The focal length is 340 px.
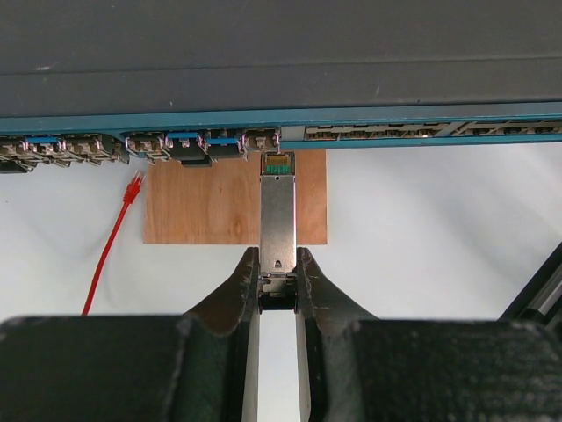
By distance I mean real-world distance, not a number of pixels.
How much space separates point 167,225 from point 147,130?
30.0cm

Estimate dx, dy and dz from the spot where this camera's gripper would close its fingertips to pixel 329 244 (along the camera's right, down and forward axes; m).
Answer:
(0.058, 0.020, 0.274)

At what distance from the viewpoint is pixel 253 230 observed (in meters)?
0.41

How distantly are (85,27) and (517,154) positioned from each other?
1.642ft

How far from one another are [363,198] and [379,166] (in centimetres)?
4.6

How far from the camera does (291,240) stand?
131mm

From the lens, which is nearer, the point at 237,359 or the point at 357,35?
the point at 237,359

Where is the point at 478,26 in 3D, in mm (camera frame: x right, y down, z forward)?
(70, -67, 122)

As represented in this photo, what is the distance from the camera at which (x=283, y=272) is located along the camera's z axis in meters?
0.13

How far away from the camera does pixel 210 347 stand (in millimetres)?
45

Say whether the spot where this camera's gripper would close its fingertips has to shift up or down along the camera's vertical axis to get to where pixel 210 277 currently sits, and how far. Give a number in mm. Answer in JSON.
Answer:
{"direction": "down", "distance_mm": 58}

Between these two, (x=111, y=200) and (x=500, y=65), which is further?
(x=111, y=200)

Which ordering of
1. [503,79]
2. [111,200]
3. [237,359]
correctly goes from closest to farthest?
[237,359] < [503,79] < [111,200]

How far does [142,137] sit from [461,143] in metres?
0.14

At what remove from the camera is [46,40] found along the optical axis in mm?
122

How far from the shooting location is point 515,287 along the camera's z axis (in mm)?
428

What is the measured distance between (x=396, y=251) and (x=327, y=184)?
4.72 inches

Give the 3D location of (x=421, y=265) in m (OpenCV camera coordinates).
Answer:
(0.172, 0.064, 0.426)

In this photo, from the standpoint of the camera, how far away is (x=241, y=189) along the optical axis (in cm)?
41.6

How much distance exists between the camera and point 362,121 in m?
0.12

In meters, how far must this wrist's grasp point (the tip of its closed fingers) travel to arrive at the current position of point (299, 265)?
0.03

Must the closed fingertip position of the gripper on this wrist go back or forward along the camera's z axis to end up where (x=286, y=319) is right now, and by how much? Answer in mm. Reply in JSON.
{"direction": "forward", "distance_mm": 261}

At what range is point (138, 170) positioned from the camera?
0.42m

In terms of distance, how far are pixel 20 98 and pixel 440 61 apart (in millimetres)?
148

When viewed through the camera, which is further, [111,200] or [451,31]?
[111,200]

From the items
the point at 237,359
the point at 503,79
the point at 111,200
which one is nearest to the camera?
the point at 237,359

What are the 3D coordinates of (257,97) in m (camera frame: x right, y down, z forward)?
(-0.009, -0.041, 0.119)
